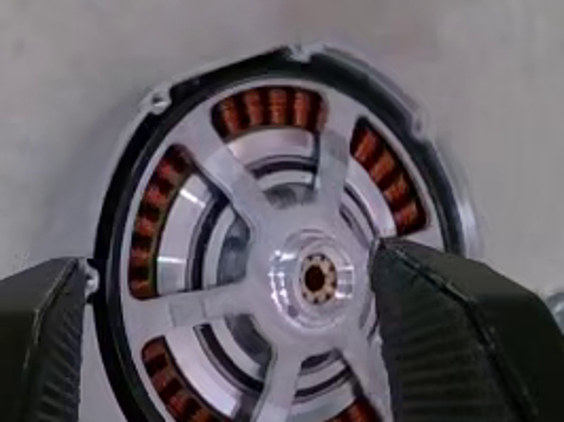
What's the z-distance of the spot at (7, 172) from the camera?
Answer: 6.3 inches
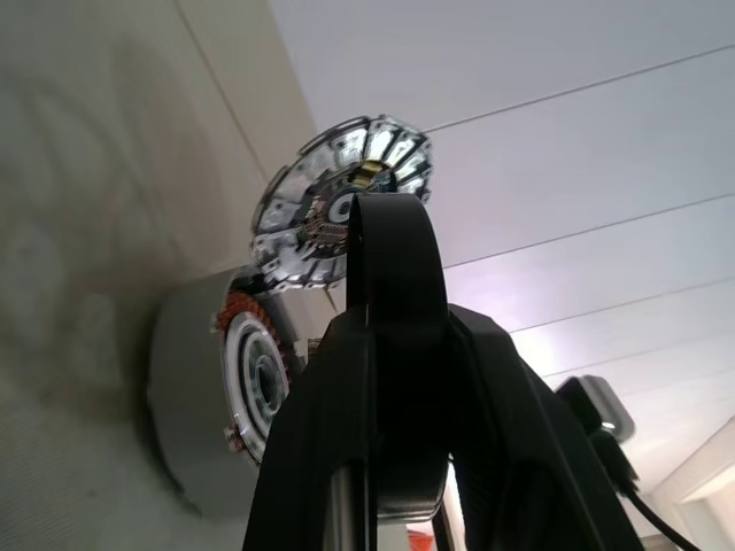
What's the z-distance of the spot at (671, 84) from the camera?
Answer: 28.2 inches
